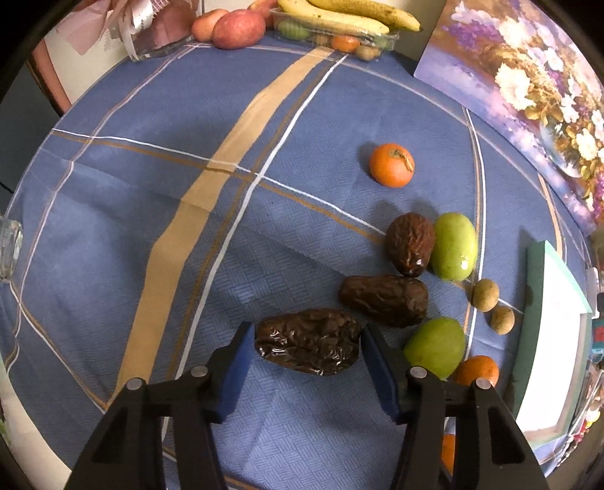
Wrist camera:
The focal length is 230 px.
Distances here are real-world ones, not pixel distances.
Question: Length of the straight line joining the spot at pixel x=260, y=287 and the spot at pixel x=355, y=107? Reply in plain English.
Answer: ~19.1 centimetres

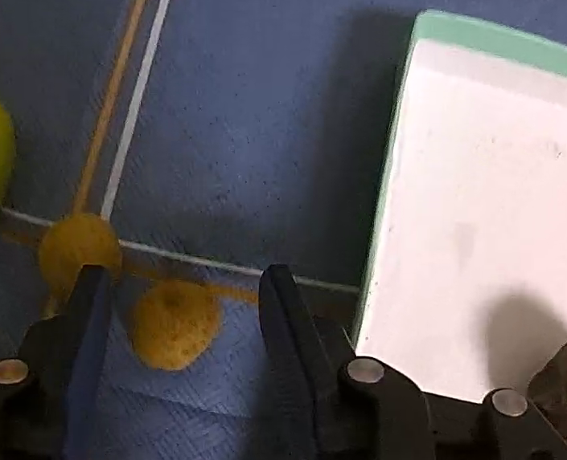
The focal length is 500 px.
Question: Length of the straight line joining the spot at pixel x=416, y=457 and the spot at pixel x=333, y=449? Reply in plain English.
Answer: ~1.3 centimetres

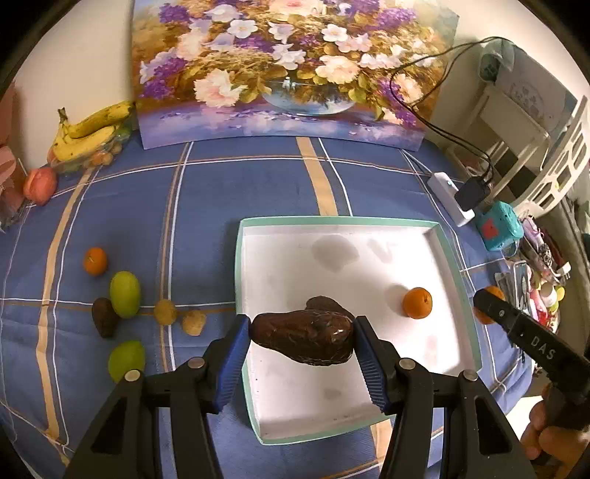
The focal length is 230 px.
Question: Length of the straight line joining the spot at pixel x=123, y=243 and the spot at pixel x=366, y=240? Reply in plain English.
Answer: ~32.4 centimetres

